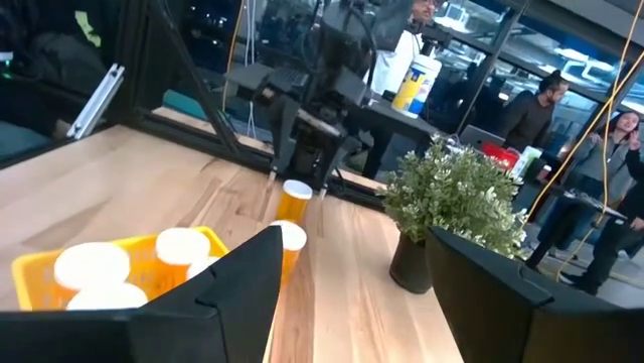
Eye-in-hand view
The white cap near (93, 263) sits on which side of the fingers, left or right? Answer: Left.
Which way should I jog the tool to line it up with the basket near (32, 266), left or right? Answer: Left.
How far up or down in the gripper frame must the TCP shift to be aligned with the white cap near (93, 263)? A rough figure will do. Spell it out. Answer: Down eighty-four millimetres.
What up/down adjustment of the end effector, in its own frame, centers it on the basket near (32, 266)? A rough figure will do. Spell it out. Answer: Down eighty-three millimetres.
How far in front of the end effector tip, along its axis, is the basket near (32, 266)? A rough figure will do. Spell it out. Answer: One hundred one millimetres.
